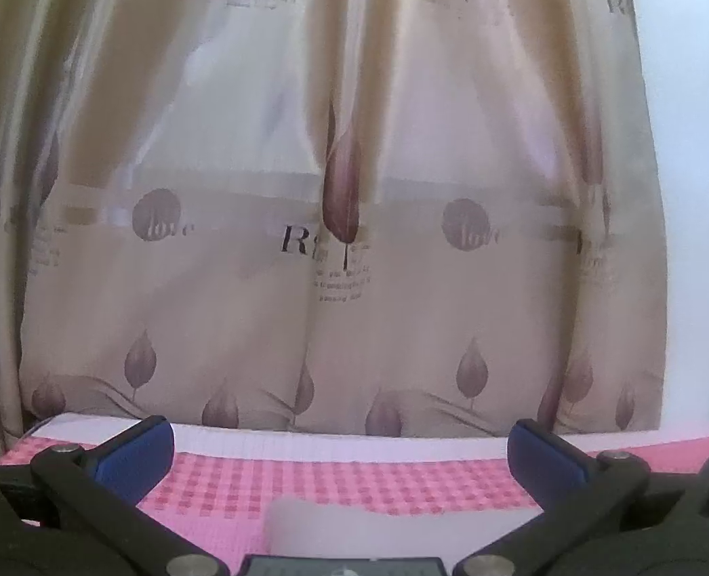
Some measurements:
What's the depth to the pink checked bedsheet at (335, 471), in cm?
Answer:
61.7
Depth estimate for point (454, 425), please. Answer in cm.
Answer:
76.1
Depth check: is point (322, 543) in front of point (599, 49) from the camera's point of view?
Answer:
yes
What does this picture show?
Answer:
It shows an open gripper in front of a pink checked cloth surface, with a patterned beige curtain behind it.
What's the spatial distance between the pink checked bedsheet at (335, 471) and point (306, 157), in cm?
Answer:
42.9
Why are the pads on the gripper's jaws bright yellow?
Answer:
The pads aren't yellow; they are dark blue.
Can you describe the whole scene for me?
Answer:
A beige curtain printed with purplish-brown leaves and some lettering hangs across the back, with light coming through its upper part and a pale wall to the right. In front of it is a surface covered in pink and white checked fabric, with a plain pale item lying on it. The dark jaws of a gripper with blue pads reach in from the lower left and right.
